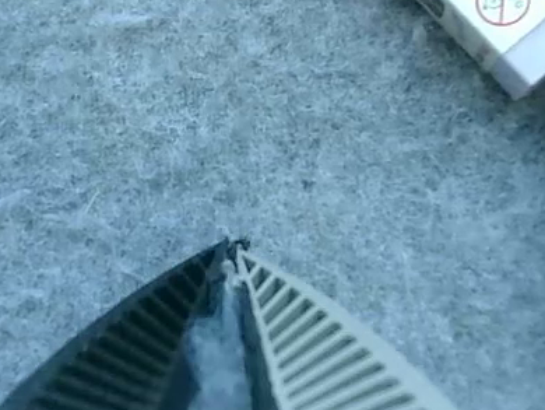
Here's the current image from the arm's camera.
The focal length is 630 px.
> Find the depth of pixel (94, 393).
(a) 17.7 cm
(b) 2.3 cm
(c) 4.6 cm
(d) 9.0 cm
d
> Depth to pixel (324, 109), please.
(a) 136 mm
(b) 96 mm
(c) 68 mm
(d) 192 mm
a
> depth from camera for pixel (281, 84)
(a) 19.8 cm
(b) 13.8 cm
b
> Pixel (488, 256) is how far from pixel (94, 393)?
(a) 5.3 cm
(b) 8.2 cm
b
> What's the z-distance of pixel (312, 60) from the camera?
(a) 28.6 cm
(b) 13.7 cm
b
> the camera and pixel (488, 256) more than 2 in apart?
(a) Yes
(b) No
a
